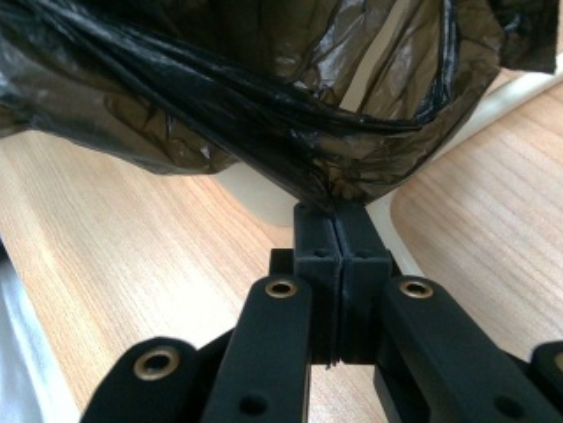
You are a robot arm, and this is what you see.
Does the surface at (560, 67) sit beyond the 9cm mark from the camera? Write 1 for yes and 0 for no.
1

